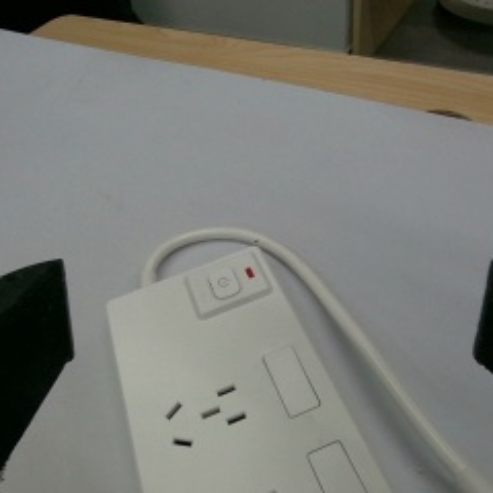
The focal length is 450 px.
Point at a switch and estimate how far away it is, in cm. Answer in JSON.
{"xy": [222, 284], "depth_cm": 22.1}
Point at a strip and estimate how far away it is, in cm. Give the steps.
Pixel: (249, 401)
Opposite edges: (127, 407), (324, 367)
Apparent span = sqrt((324 - 127)^2 + (407 - 367)^2) = 201 px
Actual span ≈ 8.5 cm
Depth = focal length * actual span / apparent span = 450 * 8.5 / 201 = 19.0 cm
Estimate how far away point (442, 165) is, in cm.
28.7
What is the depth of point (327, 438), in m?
0.17
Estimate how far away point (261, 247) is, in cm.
26.3
